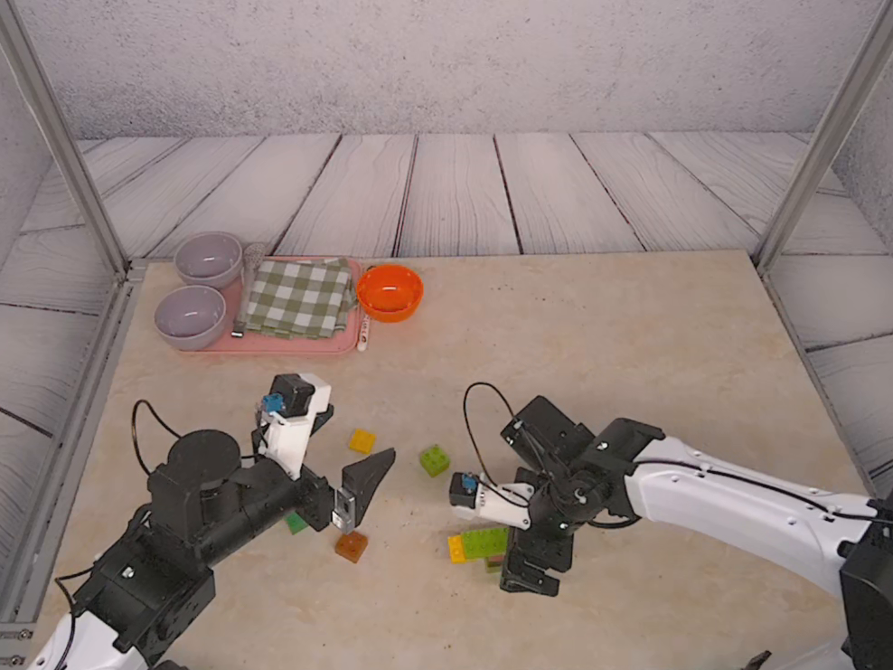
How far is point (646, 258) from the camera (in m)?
1.26
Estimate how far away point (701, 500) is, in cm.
54.4
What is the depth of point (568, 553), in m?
0.74
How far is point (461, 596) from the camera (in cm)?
85.6
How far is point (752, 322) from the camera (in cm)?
114.9
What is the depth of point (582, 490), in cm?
62.1
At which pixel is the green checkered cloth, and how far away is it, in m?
(310, 297), 1.166 m
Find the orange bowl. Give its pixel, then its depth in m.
(393, 293), 1.144 m
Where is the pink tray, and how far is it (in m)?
(237, 339), 1.114 m
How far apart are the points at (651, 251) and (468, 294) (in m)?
0.36
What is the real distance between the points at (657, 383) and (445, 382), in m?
0.33
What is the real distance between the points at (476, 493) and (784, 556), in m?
0.32
